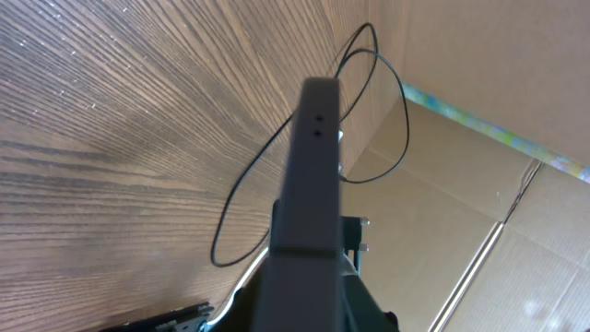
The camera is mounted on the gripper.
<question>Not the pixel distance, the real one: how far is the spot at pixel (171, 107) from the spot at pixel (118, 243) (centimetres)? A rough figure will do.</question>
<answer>15</answer>
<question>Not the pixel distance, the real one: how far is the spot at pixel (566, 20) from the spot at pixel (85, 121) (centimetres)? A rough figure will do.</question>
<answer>70</answer>
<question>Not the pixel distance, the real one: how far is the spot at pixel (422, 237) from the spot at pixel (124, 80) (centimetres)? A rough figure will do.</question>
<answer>87</answer>
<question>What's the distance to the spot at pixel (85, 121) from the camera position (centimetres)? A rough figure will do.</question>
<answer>21</answer>
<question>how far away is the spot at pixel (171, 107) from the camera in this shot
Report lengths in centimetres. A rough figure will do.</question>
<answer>27</answer>
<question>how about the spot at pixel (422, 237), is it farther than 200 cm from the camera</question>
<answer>No</answer>
